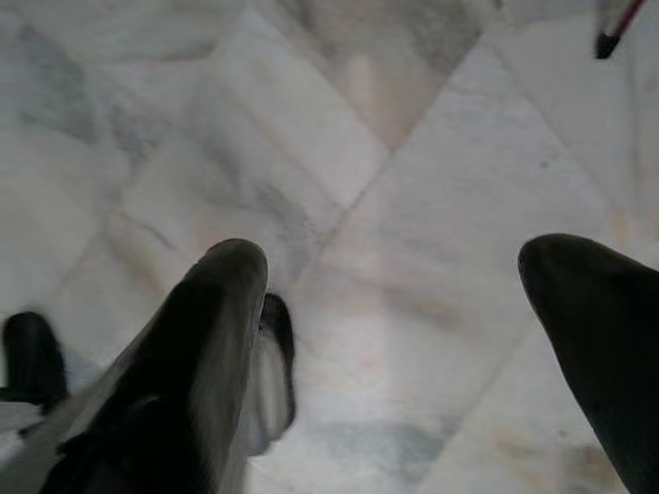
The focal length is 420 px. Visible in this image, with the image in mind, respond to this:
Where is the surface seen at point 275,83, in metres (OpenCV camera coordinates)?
(-0.081, -0.234, 0.609)

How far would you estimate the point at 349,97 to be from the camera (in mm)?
613

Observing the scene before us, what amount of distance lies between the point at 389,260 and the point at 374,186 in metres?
0.111

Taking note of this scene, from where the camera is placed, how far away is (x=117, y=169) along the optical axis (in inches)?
23.51

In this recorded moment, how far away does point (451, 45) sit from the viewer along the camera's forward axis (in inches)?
24.51

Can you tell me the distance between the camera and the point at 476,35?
2.051 feet

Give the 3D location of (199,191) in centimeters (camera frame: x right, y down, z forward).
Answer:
(-18.9, -7.6, 60.2)

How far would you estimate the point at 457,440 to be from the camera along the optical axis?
615mm

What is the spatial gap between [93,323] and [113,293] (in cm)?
5.1

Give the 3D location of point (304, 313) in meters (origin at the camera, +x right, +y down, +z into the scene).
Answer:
(-0.038, 0.100, 0.607)

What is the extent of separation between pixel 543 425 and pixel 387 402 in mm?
235

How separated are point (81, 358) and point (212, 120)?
0.387m

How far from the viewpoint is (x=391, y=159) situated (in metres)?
0.616

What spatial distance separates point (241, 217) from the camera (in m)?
0.604

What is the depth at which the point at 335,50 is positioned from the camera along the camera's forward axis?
2.012ft

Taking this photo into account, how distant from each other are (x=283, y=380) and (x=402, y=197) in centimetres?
31.2

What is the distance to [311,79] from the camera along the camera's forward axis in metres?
0.611

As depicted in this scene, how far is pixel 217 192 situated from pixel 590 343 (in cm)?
57.4
